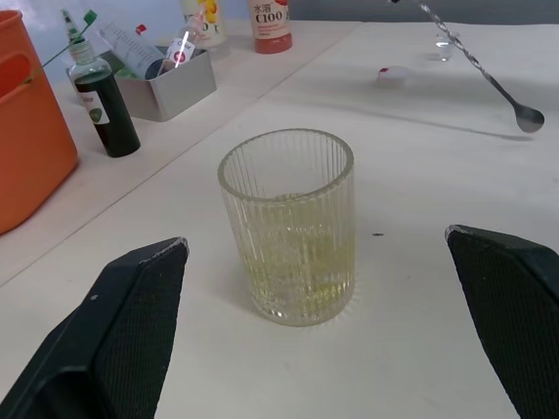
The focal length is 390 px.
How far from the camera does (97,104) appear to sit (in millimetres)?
381

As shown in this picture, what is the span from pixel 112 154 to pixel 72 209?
0.083m

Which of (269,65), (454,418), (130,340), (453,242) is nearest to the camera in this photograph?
(130,340)

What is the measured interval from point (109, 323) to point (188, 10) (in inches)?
24.54

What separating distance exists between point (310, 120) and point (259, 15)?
0.860 feet

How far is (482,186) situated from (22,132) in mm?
392

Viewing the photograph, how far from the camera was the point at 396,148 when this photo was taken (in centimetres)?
36.1

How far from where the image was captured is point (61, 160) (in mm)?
385

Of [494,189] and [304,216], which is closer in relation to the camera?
[304,216]

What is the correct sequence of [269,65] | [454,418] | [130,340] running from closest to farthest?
[130,340]
[454,418]
[269,65]

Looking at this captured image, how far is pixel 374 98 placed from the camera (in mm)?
448

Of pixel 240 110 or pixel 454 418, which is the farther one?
pixel 240 110

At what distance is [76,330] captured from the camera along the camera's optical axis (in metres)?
0.061

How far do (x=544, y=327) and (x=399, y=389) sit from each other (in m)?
0.148

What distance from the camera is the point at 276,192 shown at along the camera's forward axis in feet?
0.781

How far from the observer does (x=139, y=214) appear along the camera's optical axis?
342mm

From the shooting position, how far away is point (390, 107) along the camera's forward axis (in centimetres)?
42.3

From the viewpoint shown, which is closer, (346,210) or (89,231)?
(346,210)

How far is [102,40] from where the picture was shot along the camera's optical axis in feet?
1.745

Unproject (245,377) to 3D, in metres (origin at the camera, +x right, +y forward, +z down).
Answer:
(-0.019, 0.211, 0.092)

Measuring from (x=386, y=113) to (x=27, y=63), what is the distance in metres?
0.351

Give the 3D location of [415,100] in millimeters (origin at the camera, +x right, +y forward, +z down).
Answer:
(153, 428, -123)

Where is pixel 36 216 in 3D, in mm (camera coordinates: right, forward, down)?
(-229, 360, 6)
